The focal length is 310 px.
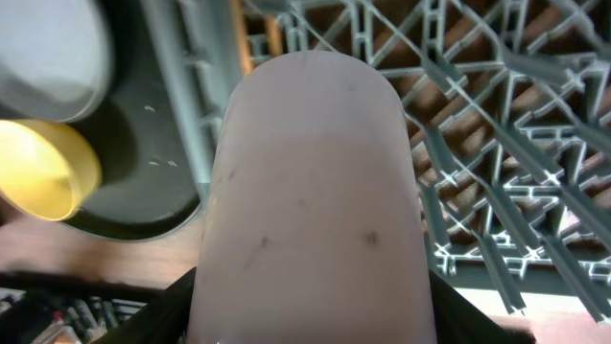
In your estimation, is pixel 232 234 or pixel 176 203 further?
pixel 176 203

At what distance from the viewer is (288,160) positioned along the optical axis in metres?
0.073

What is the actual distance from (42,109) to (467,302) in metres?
0.425

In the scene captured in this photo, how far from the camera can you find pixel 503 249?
0.919 feet

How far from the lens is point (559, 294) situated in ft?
0.877

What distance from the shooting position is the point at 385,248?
0.068 metres

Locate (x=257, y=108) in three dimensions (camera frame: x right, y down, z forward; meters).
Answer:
(-0.013, -0.017, 0.085)

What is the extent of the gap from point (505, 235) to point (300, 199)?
0.272m

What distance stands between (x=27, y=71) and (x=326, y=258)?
41.8 centimetres

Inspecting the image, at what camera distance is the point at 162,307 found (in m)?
0.070

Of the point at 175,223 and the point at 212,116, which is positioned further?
the point at 175,223

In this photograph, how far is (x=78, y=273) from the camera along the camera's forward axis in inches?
19.04

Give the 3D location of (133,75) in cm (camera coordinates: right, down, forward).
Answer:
(-16.8, -9.5, 30.0)

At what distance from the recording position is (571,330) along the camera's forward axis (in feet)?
1.065

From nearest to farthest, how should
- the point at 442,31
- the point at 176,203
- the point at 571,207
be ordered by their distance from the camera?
the point at 442,31 < the point at 571,207 < the point at 176,203

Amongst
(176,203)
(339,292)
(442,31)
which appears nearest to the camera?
(339,292)

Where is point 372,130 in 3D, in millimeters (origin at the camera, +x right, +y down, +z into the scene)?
(18, -11, 82)

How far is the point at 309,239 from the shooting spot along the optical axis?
0.213 feet

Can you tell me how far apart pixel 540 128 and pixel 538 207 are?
69mm

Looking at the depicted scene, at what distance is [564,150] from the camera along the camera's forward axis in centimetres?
23.6

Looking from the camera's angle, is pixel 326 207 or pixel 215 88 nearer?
pixel 326 207

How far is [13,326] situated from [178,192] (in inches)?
13.99
